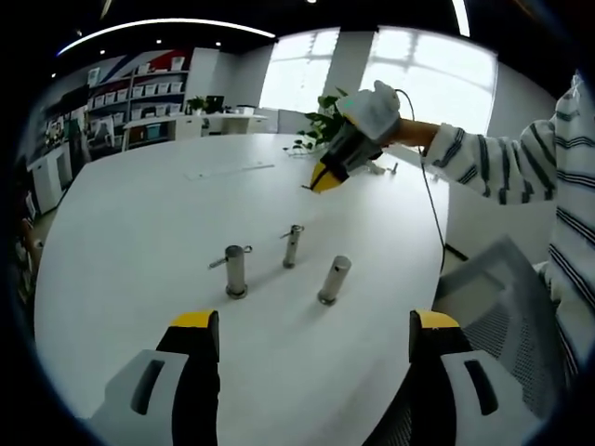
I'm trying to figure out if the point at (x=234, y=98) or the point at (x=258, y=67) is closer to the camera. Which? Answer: point at (x=258, y=67)
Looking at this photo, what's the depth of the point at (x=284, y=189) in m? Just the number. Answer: 0.49
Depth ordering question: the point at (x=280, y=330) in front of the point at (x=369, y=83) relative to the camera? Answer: yes
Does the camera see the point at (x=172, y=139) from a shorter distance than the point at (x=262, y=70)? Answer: yes
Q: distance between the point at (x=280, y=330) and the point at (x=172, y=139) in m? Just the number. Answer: 3.32
